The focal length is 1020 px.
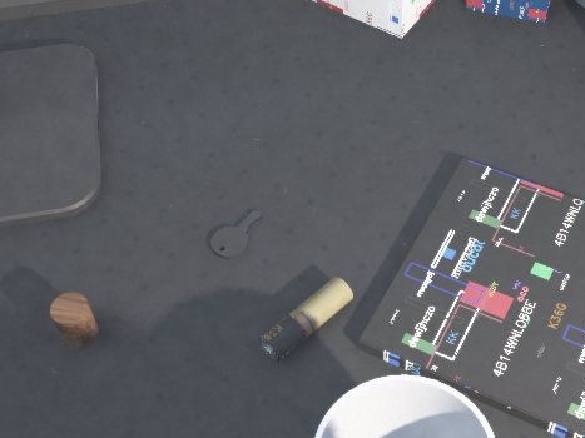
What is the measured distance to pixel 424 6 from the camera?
811mm

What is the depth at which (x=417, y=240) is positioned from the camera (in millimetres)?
669

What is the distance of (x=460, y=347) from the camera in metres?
0.62

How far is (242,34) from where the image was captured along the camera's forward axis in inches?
32.11

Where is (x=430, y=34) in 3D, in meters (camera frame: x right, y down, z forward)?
(0.110, -0.147, 0.803)

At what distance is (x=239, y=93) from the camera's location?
776 mm

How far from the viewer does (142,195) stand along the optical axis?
721 millimetres

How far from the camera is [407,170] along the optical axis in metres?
0.72

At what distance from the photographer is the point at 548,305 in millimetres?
632

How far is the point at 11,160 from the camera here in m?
0.73
